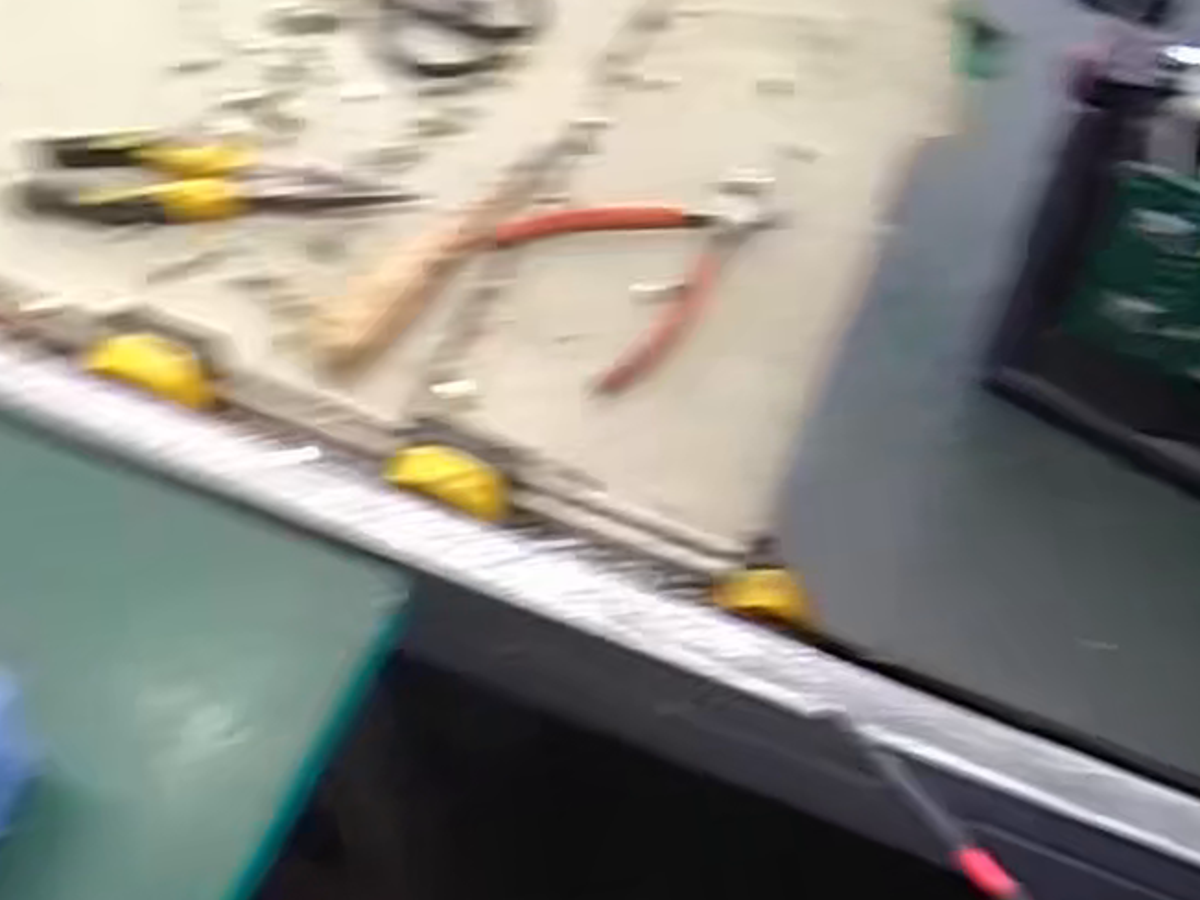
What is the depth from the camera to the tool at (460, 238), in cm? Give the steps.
Edges: (321, 370), (577, 121)
True size parallel to the image plane: about 18.0 cm
Apparent size = sqrt((577 - 321)^2 + (370 - 121)^2) = 357 px
Focal length: about 1400 px
Distance from the camera = focal length * true size / apparent size = 1400 * 18.0 / 357 = 70.6 cm
